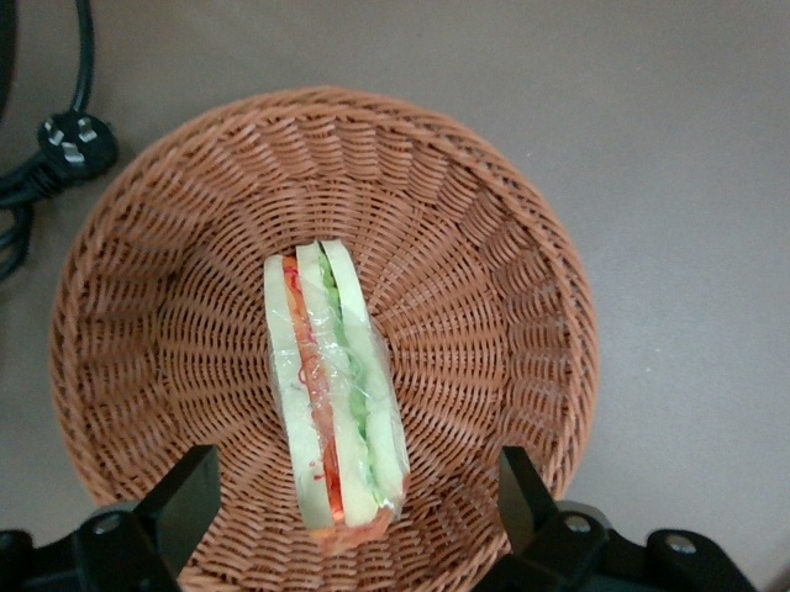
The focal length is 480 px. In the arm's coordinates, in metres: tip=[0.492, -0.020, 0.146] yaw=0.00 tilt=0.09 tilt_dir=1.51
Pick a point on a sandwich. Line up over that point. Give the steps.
Sandwich: pixel (333, 391)
Going straight down, the gripper lands at: (369, 413)
Error right in the picture ≈ -0.016 m
Error up in the picture ≈ 0.008 m
Picture right, in the arm's axes = (cos(yaw), sin(yaw)) = (cos(0.00), sin(0.00)) = (1.000, 0.000)
Picture up, in the arm's axes = (-sin(yaw), cos(yaw)) = (0.000, 1.000)
Move = error right * picture right + error up * picture up = -0.016 * (1.000, 0.000) + 0.008 * (0.000, 1.000) = (-0.016, 0.008) m
Target = tip + move = (0.492, -0.020) + (-0.016, 0.008) = (0.476, -0.012) m
Length of the move = sqrt((-0.016)^2 + 0.008^2) = 0.018 m
Already lined up (within 0.02 m)? 0.018 < 0.02, so yes
